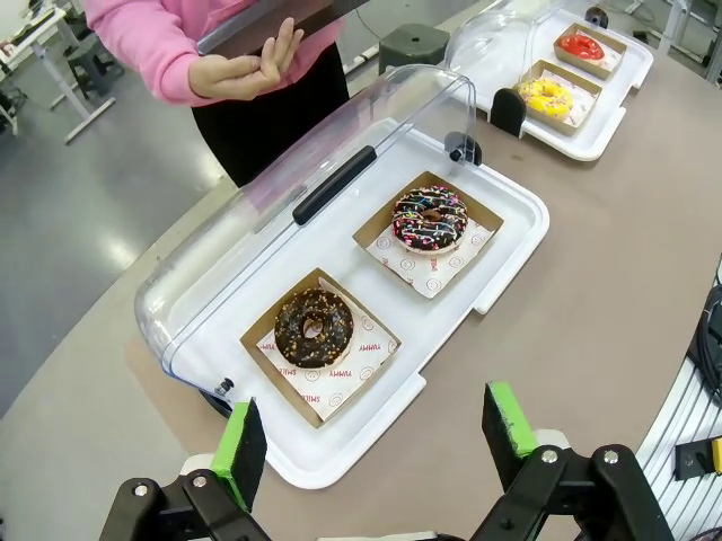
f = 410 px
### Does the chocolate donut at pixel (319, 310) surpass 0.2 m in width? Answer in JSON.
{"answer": false}

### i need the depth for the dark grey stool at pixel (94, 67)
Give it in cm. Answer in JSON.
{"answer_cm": 241.0}

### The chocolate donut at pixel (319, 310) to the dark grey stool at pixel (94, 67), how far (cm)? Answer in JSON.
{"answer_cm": 328.3}

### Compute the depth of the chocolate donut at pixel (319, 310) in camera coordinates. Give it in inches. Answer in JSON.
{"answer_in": 18.1}

